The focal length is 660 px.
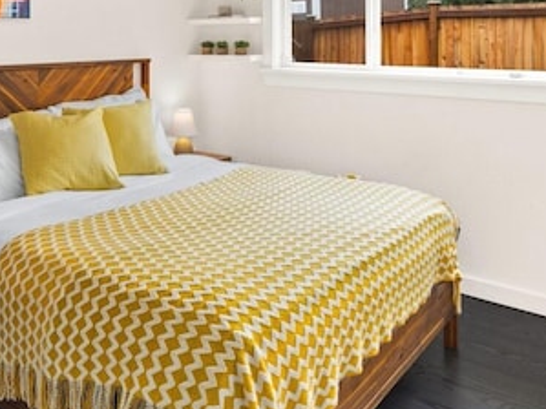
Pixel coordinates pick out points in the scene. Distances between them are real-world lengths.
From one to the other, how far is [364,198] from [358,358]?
3.31 ft

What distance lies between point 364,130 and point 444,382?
1.70m

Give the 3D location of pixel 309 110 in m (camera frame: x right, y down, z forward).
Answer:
(0.24, -0.62, 4.26)

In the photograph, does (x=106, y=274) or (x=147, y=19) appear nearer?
(x=106, y=274)

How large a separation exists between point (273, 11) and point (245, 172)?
138 cm

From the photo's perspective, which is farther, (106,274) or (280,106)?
(280,106)

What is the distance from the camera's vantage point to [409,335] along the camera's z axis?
104 inches

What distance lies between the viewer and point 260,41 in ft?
14.8

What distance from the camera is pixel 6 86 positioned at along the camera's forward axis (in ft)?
11.4

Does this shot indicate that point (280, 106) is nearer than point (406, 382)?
No

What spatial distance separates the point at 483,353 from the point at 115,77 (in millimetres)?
2636

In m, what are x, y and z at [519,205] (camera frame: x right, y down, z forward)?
(1.31, 0.00, 3.50)

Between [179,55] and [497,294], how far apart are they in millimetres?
2618

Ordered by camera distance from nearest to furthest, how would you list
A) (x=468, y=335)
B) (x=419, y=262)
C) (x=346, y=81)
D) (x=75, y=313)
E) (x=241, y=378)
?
(x=241, y=378) → (x=75, y=313) → (x=419, y=262) → (x=468, y=335) → (x=346, y=81)

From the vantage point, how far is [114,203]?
2954mm

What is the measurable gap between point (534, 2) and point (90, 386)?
2894 mm

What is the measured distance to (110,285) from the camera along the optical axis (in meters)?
2.01

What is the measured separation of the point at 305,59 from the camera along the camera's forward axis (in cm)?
441

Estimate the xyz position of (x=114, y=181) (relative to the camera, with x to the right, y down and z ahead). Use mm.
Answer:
(-769, -115, 3208)

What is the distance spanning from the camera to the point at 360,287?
2.19 m

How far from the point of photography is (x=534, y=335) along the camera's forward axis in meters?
3.27

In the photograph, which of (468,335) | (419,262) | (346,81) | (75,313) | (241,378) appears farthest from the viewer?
(346,81)

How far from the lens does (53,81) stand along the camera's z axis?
370 cm
